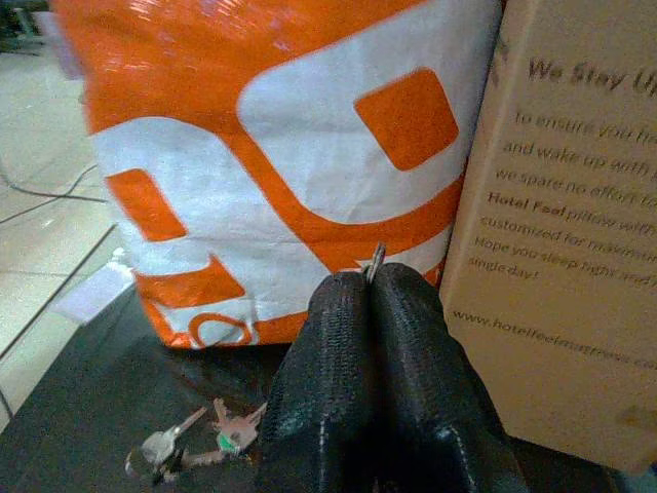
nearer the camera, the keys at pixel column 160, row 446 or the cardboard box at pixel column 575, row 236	the cardboard box
